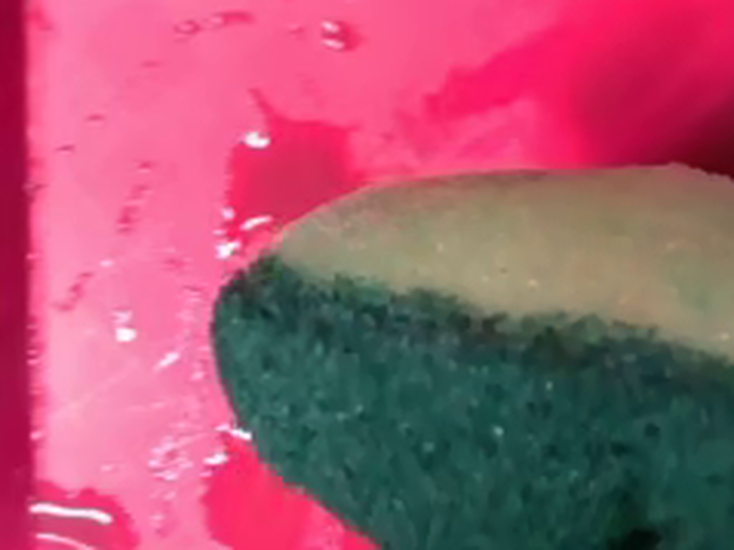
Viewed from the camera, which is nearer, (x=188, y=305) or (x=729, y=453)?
(x=729, y=453)

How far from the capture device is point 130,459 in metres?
0.15

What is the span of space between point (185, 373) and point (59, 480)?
28 mm

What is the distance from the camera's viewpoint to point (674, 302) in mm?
71

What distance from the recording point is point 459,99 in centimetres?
12.0

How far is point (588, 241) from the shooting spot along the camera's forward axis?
0.07 meters

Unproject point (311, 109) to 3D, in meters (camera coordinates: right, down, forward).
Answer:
(-0.006, -0.021, 0.125)

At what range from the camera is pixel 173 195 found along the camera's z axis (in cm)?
13.3

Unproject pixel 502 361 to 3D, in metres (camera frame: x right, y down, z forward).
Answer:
(0.010, 0.006, 0.071)

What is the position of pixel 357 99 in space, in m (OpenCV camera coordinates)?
(-0.001, -0.022, 0.123)

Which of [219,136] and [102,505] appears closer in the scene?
[219,136]

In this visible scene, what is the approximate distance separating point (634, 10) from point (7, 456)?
10.6 cm

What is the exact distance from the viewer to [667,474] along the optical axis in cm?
7.2

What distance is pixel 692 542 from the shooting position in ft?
0.25

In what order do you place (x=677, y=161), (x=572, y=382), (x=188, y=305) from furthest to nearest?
(x=188, y=305) > (x=677, y=161) > (x=572, y=382)

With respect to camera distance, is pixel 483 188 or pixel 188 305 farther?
pixel 188 305

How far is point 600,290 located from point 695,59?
54mm

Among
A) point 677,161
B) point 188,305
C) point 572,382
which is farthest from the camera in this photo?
point 188,305

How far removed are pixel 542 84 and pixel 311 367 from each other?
58 mm

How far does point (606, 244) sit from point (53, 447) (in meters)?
0.10

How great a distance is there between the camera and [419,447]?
0.07 metres

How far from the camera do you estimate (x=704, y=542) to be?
2.95 inches
